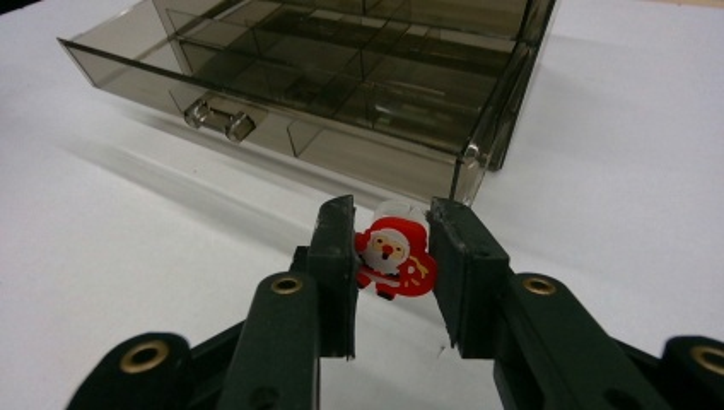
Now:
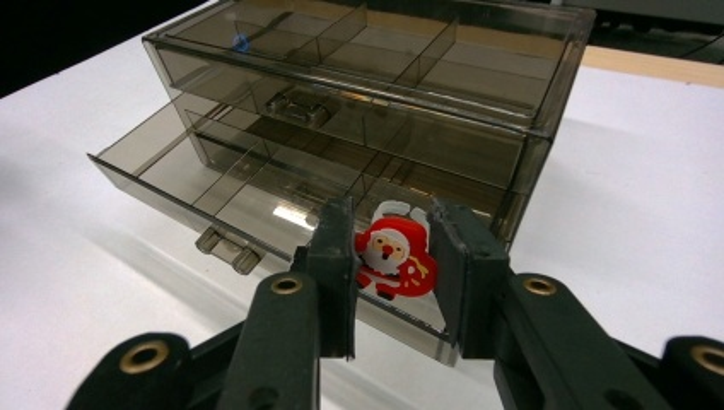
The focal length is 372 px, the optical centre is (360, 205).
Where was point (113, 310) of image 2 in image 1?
[93, 209]
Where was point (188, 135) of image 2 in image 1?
[169, 42]
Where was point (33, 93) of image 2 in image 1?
out of view
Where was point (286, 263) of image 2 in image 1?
[283, 120]
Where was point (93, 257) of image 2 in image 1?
[68, 164]
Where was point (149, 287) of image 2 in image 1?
[132, 188]
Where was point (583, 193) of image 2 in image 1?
[580, 96]
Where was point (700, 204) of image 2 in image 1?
[697, 101]
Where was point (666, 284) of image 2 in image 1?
[668, 166]
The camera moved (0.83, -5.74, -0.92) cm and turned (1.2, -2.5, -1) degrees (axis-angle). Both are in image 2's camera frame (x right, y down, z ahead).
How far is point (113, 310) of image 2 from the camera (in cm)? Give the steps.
In image 1: (93, 209)
Lens distortion: small
Corrected for the turn = (93, 209) rotated by (-1.2, 2.5, 1) degrees = (117, 212)
Disparity in y = 212 - 310 = -98 px
Pixels from centre = 212 - 205 = 7 px
Depth = (focal length * move down - pixels from centre * move ahead) / disparity = (372 * (-5.74) - 7 * (-0.92)) / (-98) = (-2135.28 - (-6.44)) / (-98) = -2128.84 / (-98) = 21.7 cm
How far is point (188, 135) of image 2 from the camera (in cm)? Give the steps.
In image 1: (169, 42)
Lens distortion: small
Corrected for the turn = (169, 42) rotated by (-1.2, 2.5, 1) degrees = (193, 51)
Disparity in y = 51 - 135 = -84 px
Pixels from centre = 51 - 205 = -154 px
Depth = (focal length * move down - pixels from centre * move ahead) / disparity = (372 * (-5.74) - (-154) * (-0.92)) / (-84) = (-2135.28 - 141.68) / (-84) = -2276.96 / (-84) = 27.1 cm
